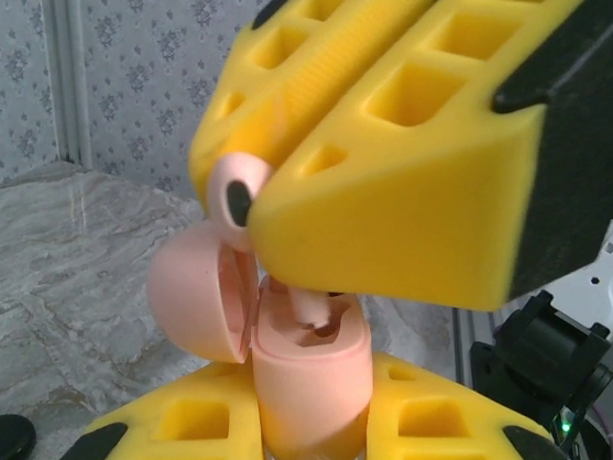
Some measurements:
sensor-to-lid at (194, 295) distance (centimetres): 6.5
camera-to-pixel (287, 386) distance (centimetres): 6.5
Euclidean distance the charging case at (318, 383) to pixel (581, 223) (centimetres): 4.8
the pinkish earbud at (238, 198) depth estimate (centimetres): 6.0
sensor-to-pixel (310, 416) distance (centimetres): 6.6
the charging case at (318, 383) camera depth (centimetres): 6.5
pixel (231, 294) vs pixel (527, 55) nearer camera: pixel (527, 55)
